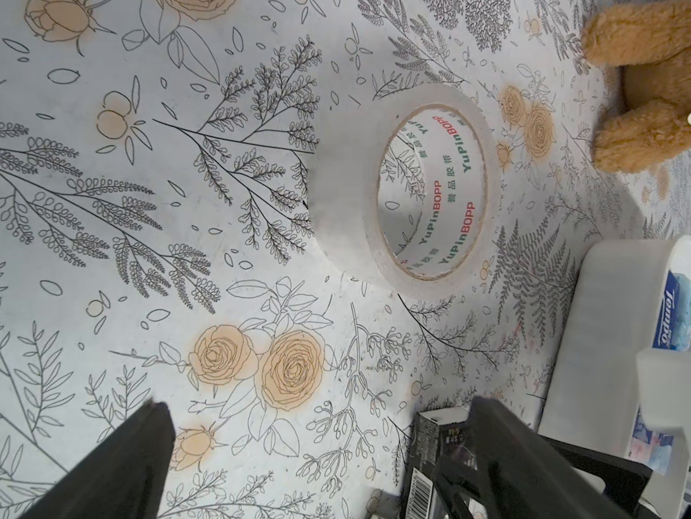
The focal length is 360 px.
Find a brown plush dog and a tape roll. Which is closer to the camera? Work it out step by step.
Brown plush dog: pixel (690, 45), depth ≈ 28.8 cm
Tape roll: pixel (450, 161), depth ≈ 20.9 cm
Depths: 20.9 < 28.8
Closer to the camera: tape roll
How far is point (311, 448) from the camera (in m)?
0.196
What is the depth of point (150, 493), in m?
0.086
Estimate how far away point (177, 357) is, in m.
0.158
